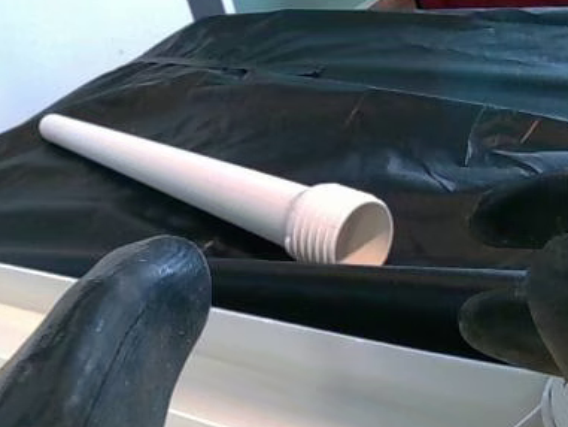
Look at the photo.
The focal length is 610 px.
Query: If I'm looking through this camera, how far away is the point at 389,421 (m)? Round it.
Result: 0.20 m from the camera.
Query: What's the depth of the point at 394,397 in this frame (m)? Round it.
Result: Roughly 0.20 m from the viewpoint.
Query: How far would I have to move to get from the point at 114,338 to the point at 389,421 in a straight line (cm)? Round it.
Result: The distance is about 15 cm.
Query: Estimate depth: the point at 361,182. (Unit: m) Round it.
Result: 0.34 m from the camera.
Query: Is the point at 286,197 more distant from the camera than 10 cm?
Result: yep
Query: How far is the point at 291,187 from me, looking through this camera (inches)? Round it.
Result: Looks like 12 in.
